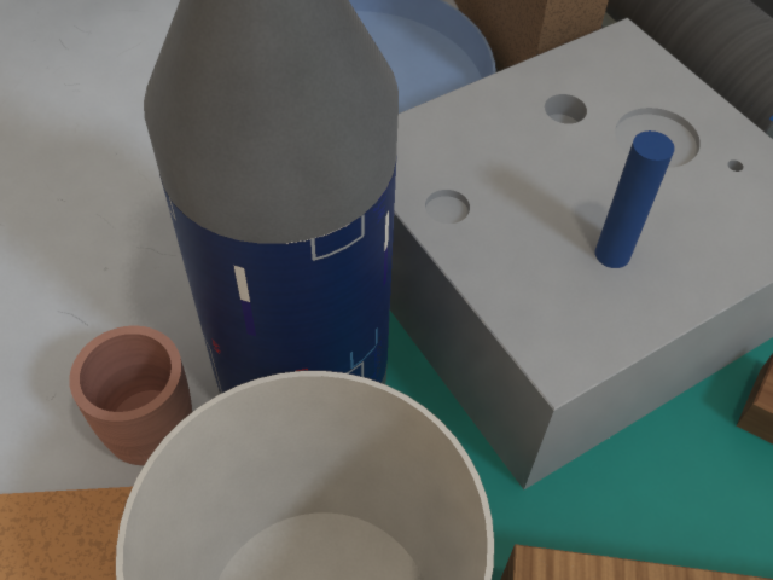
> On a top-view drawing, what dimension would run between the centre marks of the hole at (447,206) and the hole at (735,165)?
0.113 meters
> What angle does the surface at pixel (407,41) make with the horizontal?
0°
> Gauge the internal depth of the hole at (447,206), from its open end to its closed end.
0.004 meters
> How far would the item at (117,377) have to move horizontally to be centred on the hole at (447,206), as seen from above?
0.125 meters
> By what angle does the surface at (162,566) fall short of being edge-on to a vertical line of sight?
4°
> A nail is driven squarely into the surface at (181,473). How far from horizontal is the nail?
1°
